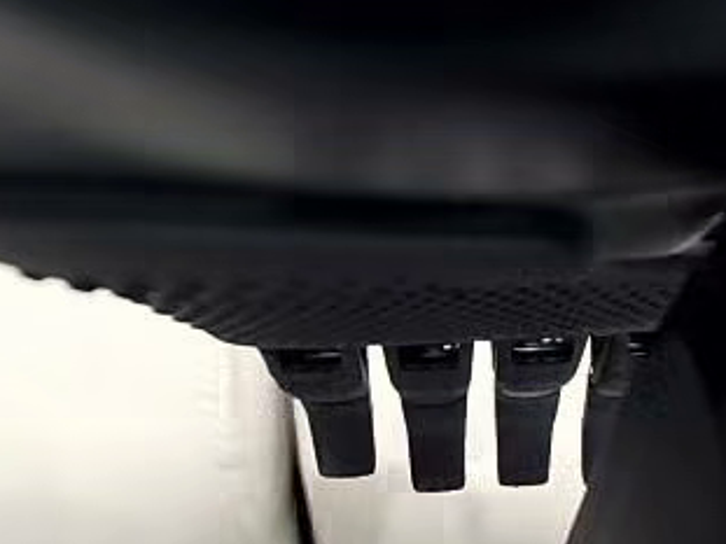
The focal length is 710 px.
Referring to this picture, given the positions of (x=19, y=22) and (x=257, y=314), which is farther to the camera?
(x=257, y=314)

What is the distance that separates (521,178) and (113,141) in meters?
0.033

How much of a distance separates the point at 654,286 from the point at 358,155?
0.119ft

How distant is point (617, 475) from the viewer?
0.226 feet

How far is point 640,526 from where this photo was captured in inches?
2.52

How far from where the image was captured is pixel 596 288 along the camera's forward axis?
0.252 ft

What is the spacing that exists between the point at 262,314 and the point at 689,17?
0.186ft

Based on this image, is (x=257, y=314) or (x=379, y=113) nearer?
(x=379, y=113)

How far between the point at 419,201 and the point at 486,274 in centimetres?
1.4

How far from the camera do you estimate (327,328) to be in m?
0.094

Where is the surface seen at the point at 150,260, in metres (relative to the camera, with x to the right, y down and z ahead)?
(-0.020, -0.001, 0.075)

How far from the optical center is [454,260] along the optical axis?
0.073m

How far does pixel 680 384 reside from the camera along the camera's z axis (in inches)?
2.41

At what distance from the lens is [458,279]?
77 millimetres

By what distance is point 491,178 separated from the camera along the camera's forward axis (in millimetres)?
63

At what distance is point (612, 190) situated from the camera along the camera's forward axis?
6.2cm

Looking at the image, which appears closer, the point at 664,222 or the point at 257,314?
the point at 664,222

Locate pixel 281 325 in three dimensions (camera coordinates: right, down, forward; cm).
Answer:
(-1.0, 0.7, 9.4)

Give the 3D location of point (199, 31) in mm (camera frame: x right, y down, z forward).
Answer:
(-11, -16, 55)
